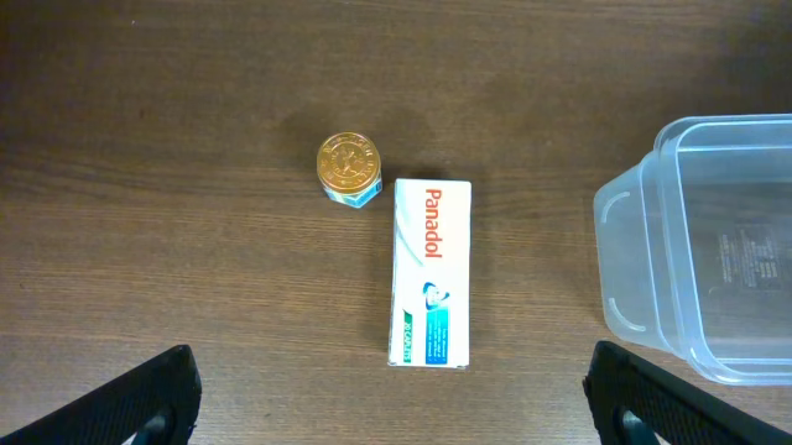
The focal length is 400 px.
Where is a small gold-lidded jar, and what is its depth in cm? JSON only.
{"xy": [349, 169], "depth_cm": 24.9}
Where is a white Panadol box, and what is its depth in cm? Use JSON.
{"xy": [430, 272], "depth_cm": 25.8}
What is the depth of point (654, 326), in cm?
21.7
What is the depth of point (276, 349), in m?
0.28
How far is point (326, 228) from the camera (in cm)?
29.3
